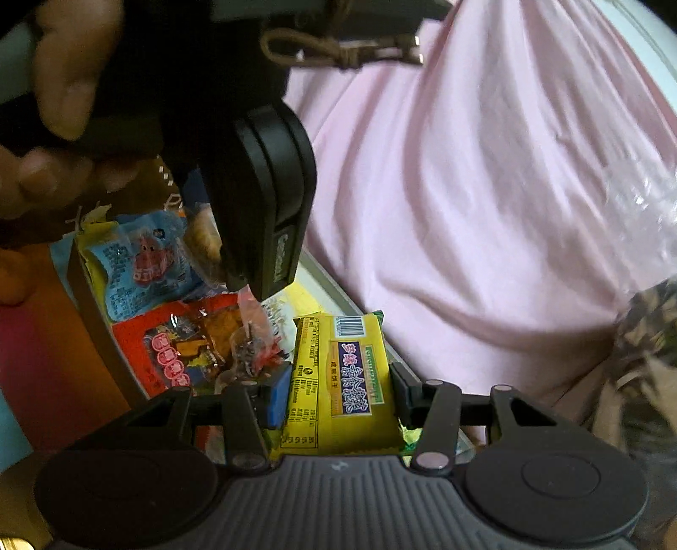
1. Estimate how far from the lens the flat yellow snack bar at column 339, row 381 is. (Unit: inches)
5.2in
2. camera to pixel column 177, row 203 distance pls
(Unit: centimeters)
25.1cm
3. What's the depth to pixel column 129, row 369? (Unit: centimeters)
11.9cm
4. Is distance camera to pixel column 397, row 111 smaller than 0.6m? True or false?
true
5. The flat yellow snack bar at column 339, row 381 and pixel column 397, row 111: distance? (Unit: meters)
0.398m
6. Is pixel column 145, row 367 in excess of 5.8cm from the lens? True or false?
true
